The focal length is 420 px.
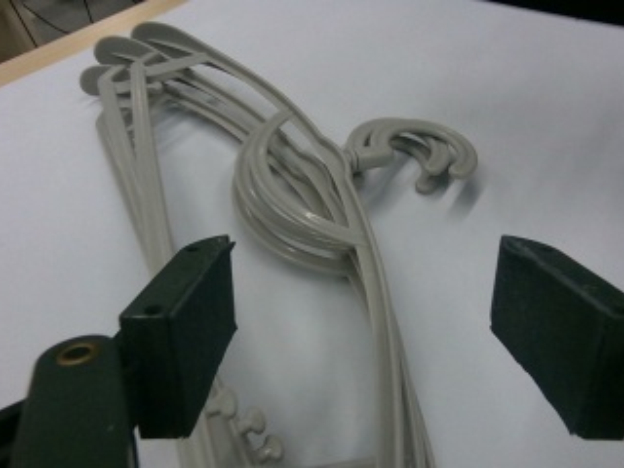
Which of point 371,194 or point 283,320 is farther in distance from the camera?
point 371,194

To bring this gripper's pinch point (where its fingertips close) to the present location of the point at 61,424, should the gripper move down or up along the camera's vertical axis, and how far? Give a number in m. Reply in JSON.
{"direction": "down", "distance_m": 0.017}

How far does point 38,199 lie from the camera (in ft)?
0.897

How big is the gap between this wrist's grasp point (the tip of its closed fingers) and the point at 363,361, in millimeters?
96

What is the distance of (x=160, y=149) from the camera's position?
0.301 metres

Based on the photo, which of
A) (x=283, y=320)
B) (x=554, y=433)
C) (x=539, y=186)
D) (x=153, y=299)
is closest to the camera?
(x=153, y=299)

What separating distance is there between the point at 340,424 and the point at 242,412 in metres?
0.042

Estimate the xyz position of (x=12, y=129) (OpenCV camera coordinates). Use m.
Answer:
(-0.227, -0.079, 0.326)

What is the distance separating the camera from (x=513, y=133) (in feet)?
0.955

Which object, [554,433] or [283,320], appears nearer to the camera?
[554,433]

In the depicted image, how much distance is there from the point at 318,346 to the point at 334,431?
0.039 m

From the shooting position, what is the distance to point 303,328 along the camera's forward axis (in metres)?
0.204

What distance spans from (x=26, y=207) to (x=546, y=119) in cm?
35.7

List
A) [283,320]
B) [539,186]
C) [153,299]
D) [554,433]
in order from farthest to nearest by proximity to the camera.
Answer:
[539,186]
[283,320]
[554,433]
[153,299]

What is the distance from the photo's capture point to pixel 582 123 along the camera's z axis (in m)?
0.293

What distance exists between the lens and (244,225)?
0.245 meters

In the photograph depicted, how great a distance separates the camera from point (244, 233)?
0.246 metres

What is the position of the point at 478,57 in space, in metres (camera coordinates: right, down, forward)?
(0.146, -0.154, 0.361)

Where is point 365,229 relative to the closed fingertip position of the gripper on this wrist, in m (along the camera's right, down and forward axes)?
(0.013, -0.009, 0.105)

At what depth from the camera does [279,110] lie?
0.986 feet

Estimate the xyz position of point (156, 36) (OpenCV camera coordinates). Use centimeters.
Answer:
(-12.2, -15.7, 33.6)

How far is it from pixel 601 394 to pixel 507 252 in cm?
3.4

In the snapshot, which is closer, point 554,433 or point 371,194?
point 554,433

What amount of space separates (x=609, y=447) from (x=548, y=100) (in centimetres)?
24.9

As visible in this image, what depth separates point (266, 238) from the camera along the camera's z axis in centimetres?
23.2

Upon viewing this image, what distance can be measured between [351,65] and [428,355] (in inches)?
10.50

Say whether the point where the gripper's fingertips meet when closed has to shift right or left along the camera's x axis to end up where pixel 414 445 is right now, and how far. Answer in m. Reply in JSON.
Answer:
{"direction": "right", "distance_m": 0.025}
